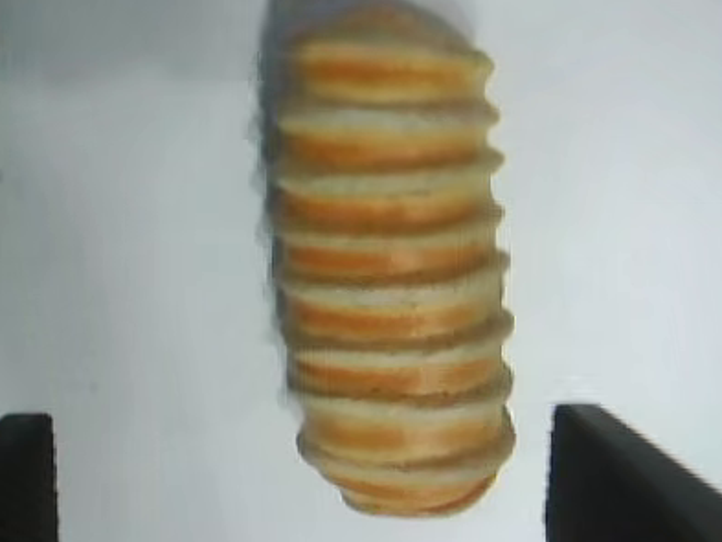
Quick one: depth of point (195, 530)? I need it in m.
0.298 m
Estimate depth: the bread @ (388, 278). I need it in m. (Use "missing" if it's out of view.)
0.229 m
I'd like the distance from the camera to point (127, 35). I need it in m.
0.248 m
